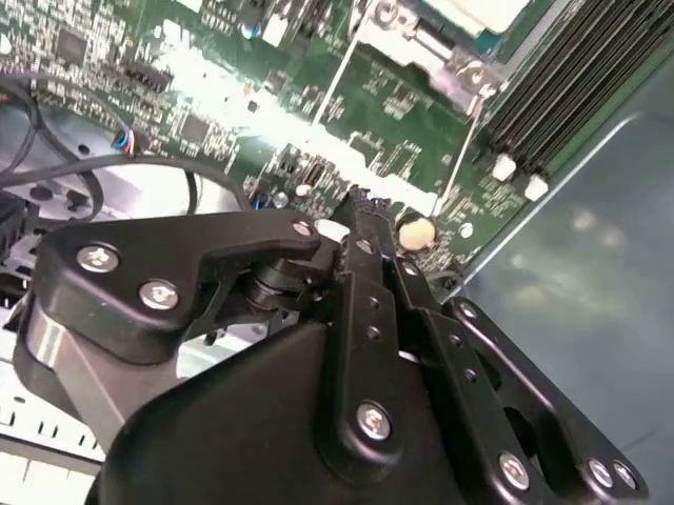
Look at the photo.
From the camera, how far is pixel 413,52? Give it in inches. ~6.7 in
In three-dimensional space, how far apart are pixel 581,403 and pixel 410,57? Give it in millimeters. ~147 mm
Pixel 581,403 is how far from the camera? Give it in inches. ~5.7 in
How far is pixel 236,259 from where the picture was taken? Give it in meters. ~0.093 m
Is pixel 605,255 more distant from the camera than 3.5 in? yes
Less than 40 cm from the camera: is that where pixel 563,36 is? yes
